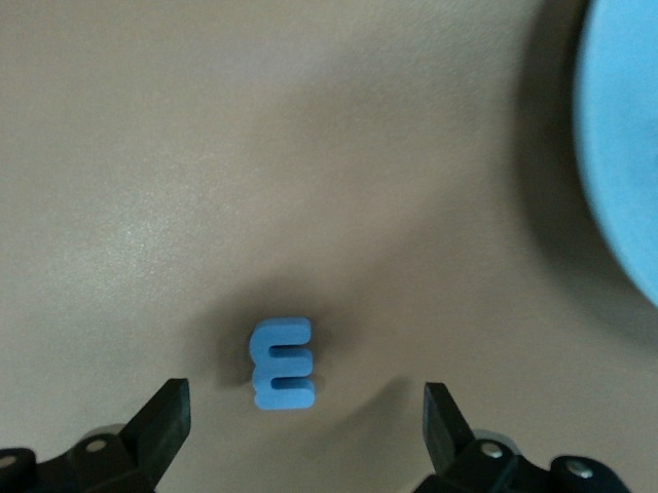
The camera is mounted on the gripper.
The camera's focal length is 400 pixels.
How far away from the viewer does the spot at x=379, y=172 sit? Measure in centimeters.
That's 14.9 centimeters.
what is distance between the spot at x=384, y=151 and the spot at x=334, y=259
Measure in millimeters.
45 millimeters or so.
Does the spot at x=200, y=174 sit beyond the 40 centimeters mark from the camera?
Nope.
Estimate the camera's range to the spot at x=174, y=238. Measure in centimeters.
The camera is 15.4 centimeters from the spot at x=174, y=238.
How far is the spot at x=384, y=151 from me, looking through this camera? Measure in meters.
Somewhere near 0.148 meters.
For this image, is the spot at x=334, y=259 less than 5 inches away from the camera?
Nope.
